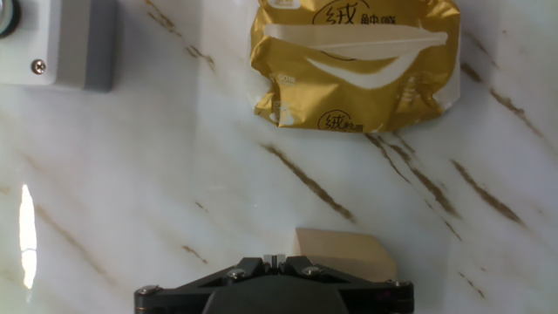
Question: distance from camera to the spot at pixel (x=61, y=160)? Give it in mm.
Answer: Approximately 288 millimeters.

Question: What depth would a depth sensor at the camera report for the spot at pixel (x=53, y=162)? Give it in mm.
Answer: About 288 millimeters from the camera.

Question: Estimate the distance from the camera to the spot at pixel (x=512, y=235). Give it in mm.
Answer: 298 millimeters, roughly.

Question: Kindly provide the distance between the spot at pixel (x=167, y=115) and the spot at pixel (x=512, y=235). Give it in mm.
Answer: It comes to 271 millimeters.

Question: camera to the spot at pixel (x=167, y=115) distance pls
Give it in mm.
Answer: It's 287 millimeters away.

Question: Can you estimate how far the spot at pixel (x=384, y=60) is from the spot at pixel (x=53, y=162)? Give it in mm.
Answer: About 241 millimeters, straight-line.

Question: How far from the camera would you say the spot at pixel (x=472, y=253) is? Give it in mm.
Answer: Estimated at 298 millimeters.

